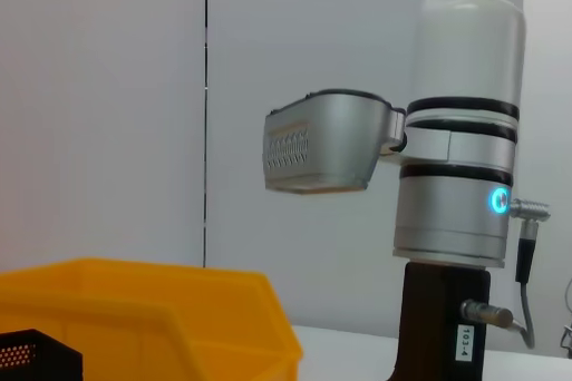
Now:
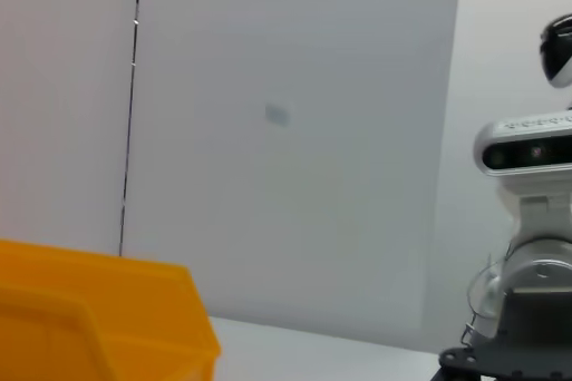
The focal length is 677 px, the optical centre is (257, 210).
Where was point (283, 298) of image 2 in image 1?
[364, 303]
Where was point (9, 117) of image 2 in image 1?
[95, 144]
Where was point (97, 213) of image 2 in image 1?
[179, 230]
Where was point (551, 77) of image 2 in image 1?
out of view
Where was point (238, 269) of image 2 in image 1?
[317, 277]
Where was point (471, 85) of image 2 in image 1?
[551, 79]
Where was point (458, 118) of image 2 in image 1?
[540, 114]
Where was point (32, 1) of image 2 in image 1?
[110, 35]
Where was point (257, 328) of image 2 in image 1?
[339, 334]
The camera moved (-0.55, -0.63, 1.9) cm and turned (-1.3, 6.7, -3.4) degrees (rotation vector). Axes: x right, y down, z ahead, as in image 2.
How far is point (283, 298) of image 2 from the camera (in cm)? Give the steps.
Match in image 1: (364, 303)
Lens distortion: small
With the camera's turn undone = (364, 303) rotated by (1.3, -6.7, 3.4) degrees = (279, 290)
Parallax in y = 290 − 298 = -8 px, too small to triangulate
Estimated depth ≈ 85.2 cm
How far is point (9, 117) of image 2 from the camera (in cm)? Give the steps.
Match in image 1: (95, 144)
Lens distortion: small
With the camera's turn undone = (95, 144) rotated by (1.3, -6.7, 3.4) degrees = (13, 114)
Parallax in x = 13 − 9 = 4 px, too small to triangulate
Estimated depth ≈ 67.4 cm
